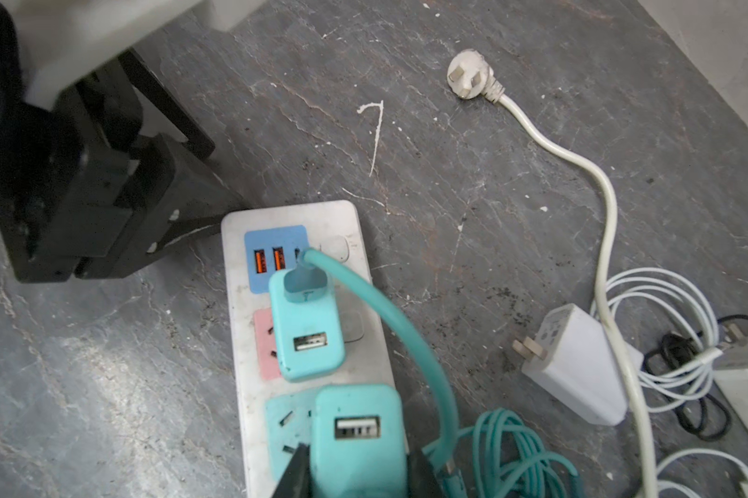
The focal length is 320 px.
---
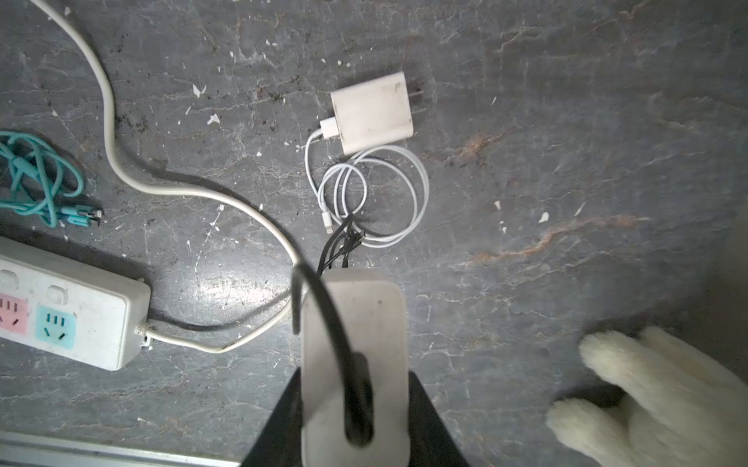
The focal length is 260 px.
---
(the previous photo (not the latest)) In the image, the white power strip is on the left.
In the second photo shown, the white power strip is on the left.
